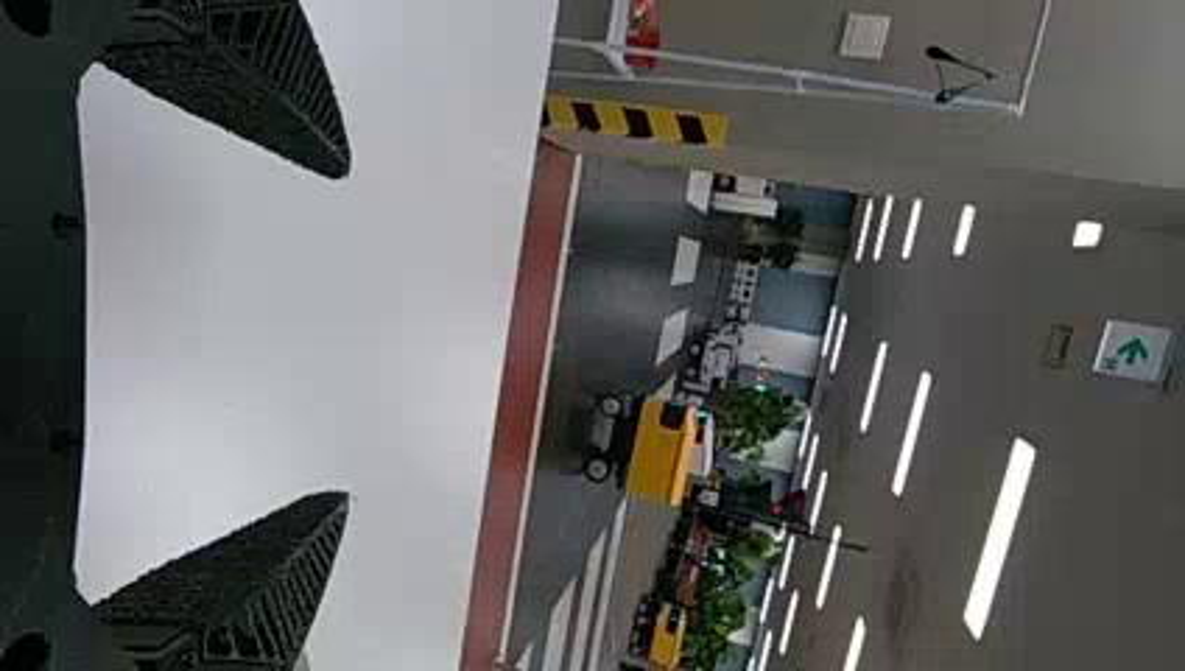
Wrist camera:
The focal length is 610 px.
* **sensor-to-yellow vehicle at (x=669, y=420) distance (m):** 4.34
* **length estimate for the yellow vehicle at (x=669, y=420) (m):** 0.71
